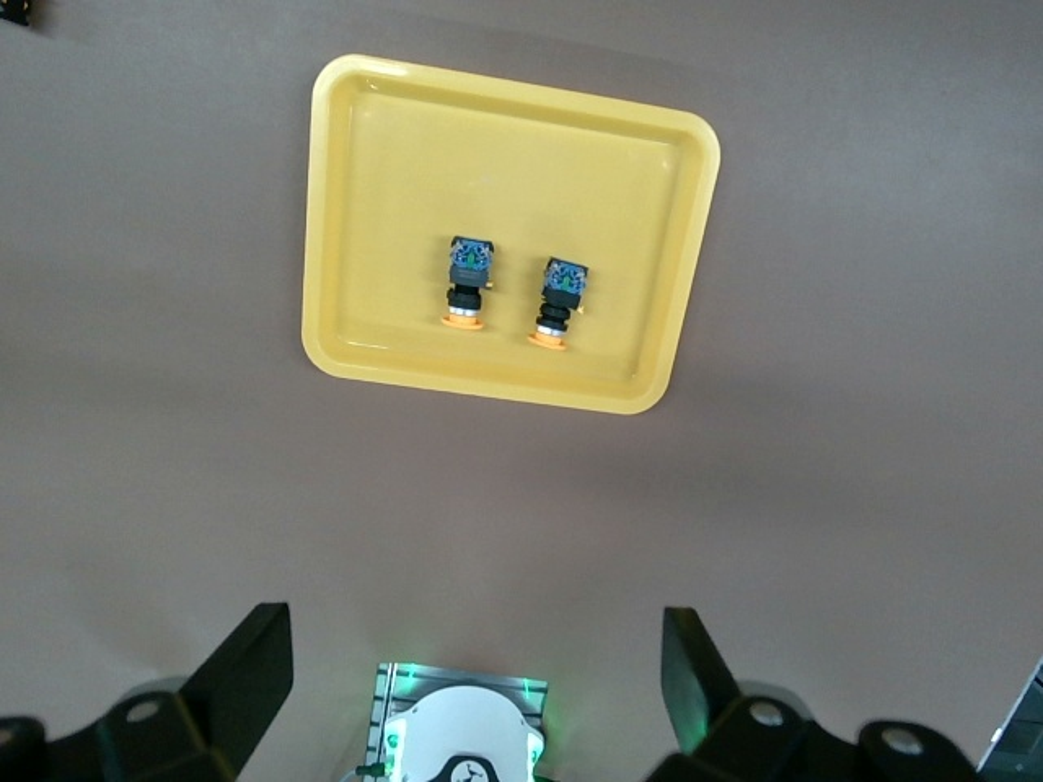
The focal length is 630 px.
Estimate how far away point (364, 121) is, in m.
0.53
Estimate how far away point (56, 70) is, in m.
0.50
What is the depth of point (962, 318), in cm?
60.3
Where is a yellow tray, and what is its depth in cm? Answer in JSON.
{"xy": [489, 147], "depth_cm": 53.6}
